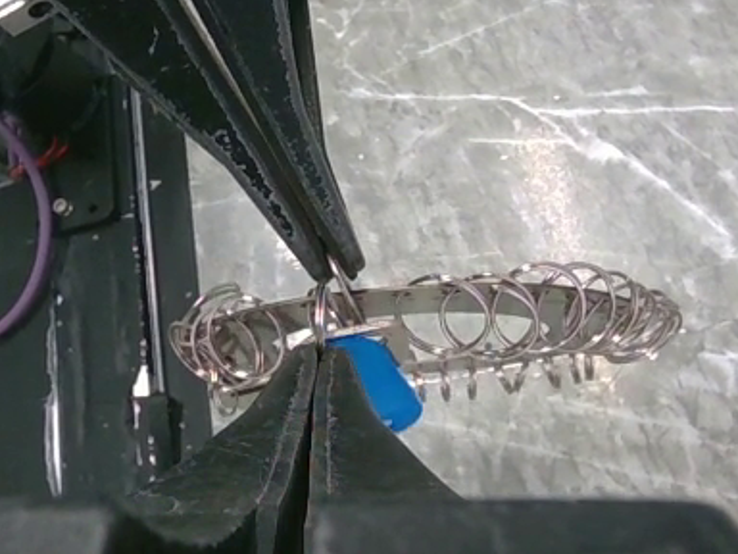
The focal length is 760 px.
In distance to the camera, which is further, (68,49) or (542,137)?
(68,49)

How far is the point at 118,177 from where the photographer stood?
1.681 feet

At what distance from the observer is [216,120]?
13.8 cm

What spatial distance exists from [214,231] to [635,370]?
269 mm

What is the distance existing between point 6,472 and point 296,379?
42.1 cm

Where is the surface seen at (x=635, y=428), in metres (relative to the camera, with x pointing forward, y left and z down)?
(0.404, -0.140, 0.080)

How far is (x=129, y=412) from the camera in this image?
1.523 ft

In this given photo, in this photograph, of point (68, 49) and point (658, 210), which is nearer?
point (658, 210)

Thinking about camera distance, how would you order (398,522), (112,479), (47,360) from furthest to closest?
1. (47,360)
2. (112,479)
3. (398,522)

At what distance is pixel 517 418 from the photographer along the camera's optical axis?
41.7 centimetres

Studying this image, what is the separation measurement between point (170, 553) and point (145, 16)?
10.4 centimetres

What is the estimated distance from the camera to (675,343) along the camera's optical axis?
412mm

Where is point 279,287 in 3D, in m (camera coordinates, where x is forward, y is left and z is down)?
(0.469, 0.056, 0.007)

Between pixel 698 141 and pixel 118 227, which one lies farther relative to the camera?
pixel 118 227

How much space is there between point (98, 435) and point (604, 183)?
0.341 meters

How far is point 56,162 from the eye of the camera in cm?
52.0

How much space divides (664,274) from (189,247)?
291 mm

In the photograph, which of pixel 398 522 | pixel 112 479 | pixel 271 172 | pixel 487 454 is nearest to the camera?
pixel 398 522

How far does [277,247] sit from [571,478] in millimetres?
220

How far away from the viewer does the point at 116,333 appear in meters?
0.482

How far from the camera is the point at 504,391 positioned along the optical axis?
1.382 ft

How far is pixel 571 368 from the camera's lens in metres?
0.407

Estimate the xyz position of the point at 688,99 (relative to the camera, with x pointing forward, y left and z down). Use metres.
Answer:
(0.449, -0.189, -0.105)
